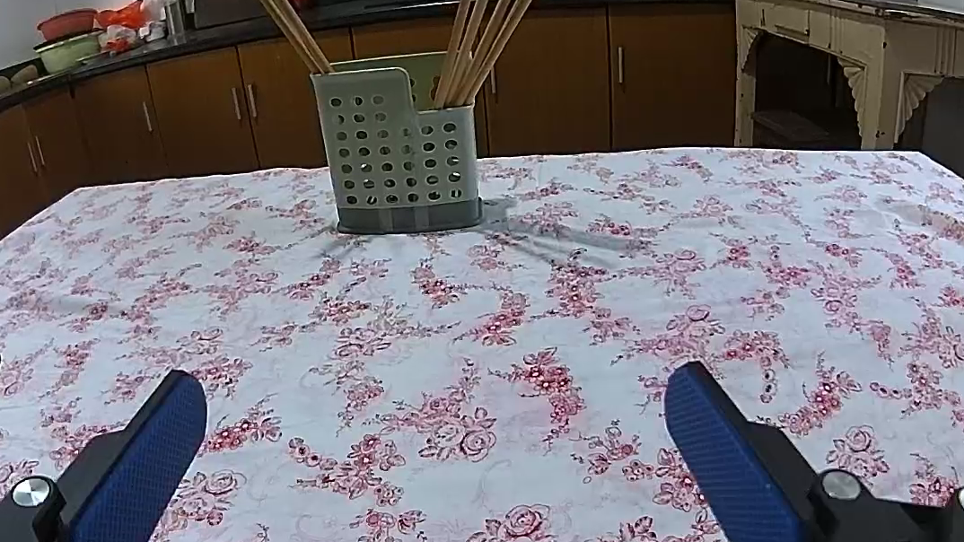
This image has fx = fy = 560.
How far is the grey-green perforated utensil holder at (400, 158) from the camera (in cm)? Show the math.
Real size ≈ 12.5 cm
Edge pixels: (326, 152), (473, 137)
Apparent size = sqrt((473 - 326)^2 + (152 - 137)^2) = 148 px
Depth = focal length * real size / apparent size = 560 * 12.5 / 148 = 47.3 cm
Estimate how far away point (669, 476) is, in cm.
22.0
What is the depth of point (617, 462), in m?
0.234
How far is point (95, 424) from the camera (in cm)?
27.5
